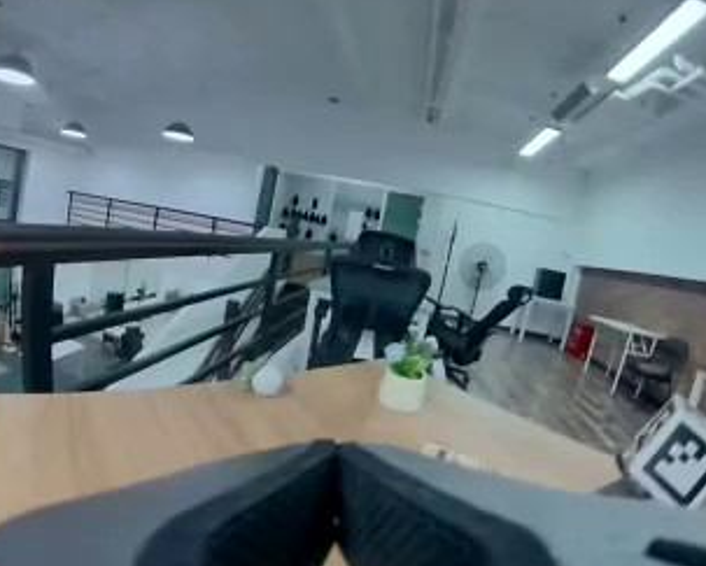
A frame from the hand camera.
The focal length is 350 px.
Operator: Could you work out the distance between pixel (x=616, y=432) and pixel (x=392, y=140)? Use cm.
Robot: About 466.3 centimetres, straight-line.
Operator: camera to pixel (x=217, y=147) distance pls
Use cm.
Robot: Looks like 516.8 centimetres.
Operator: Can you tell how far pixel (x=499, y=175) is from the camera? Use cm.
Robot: It's about 510.5 centimetres away.
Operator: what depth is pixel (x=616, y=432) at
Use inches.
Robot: Pixel (x=616, y=432) sits about 93.4 inches away.
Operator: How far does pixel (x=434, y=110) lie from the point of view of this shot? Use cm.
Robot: I'd say 480.3 centimetres.
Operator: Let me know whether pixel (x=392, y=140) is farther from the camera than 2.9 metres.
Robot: yes
